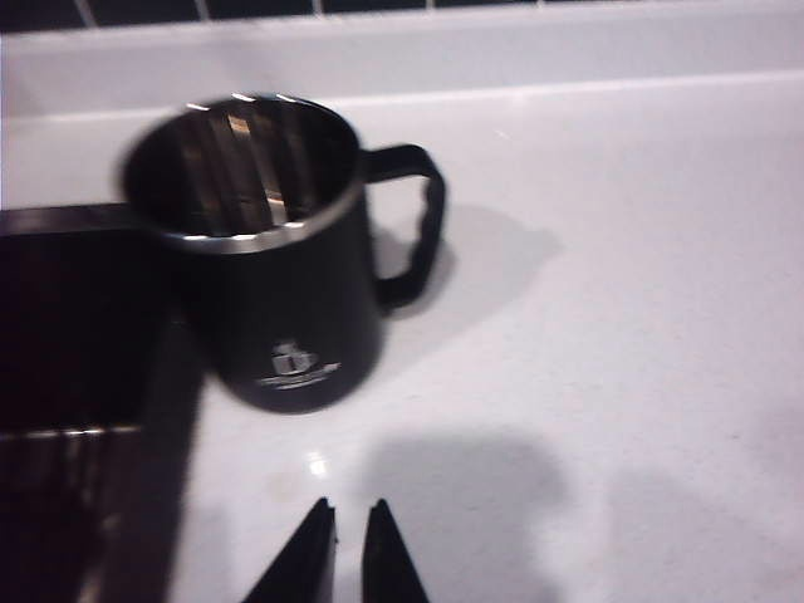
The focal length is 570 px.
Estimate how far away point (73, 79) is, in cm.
40.6
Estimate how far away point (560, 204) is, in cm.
34.9
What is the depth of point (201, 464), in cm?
24.5
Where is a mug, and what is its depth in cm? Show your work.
Position in the image: (246, 185)
Edge pixels: (236, 94), (372, 363)
Size in pixels = √((372 − 236)² + (363 − 94)²) = 301 px
Actual size ≈ 12.6 cm
Distance from the camera = focal length × actual size ÷ size in pixels = 570 × 12.6 ÷ 301 = 23.9 cm
